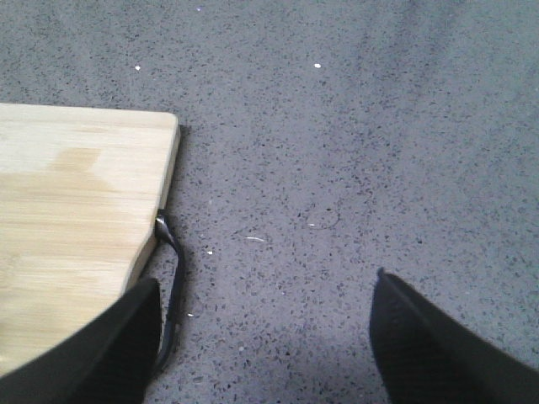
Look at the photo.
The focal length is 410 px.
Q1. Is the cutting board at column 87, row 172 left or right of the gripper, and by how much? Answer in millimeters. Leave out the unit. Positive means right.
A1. -115

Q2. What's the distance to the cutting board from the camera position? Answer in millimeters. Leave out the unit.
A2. 260

